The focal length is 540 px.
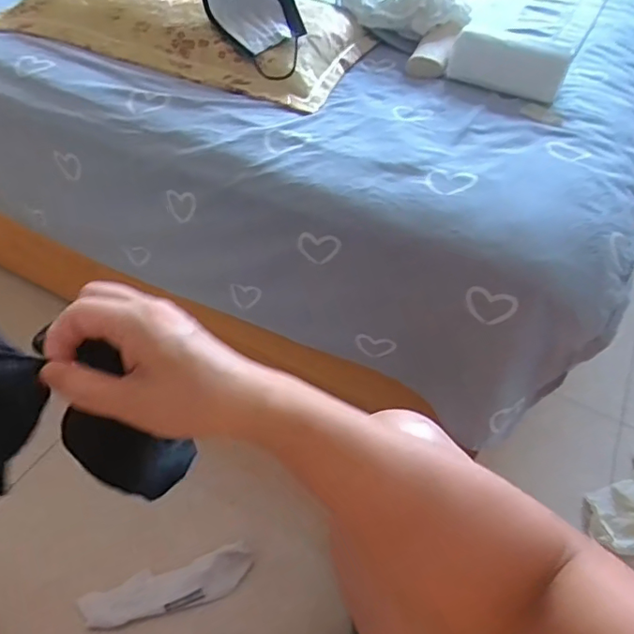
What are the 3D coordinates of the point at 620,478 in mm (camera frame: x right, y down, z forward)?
(520, 277, 928)

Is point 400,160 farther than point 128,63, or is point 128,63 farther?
point 128,63

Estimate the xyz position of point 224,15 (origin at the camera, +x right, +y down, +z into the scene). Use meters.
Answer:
(-0.122, -0.399, 0.717)

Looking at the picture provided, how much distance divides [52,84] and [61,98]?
0.03 m

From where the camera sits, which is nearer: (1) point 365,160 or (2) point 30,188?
(1) point 365,160

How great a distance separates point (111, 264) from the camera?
831 millimetres

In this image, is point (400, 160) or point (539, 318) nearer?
point (539, 318)

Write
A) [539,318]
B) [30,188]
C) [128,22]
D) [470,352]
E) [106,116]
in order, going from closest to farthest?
1. [539,318]
2. [470,352]
3. [106,116]
4. [128,22]
5. [30,188]

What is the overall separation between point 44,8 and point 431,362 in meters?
0.73

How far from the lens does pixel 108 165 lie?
68.0 centimetres

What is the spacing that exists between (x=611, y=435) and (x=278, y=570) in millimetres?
619

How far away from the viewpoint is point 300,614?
28.54 inches

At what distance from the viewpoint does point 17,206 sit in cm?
85.5

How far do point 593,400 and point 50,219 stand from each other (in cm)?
101.3

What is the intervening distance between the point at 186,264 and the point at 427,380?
35.0cm

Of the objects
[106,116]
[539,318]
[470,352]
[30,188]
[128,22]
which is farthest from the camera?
[30,188]

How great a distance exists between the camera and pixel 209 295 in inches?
28.86

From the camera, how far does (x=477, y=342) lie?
22.25 inches

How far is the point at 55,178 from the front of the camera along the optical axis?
74.4cm

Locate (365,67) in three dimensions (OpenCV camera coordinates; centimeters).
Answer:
(6.7, -34.7, 75.5)

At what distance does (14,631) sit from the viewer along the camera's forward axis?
71.9cm

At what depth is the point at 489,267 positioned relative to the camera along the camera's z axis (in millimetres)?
516

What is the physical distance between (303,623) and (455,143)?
637 millimetres
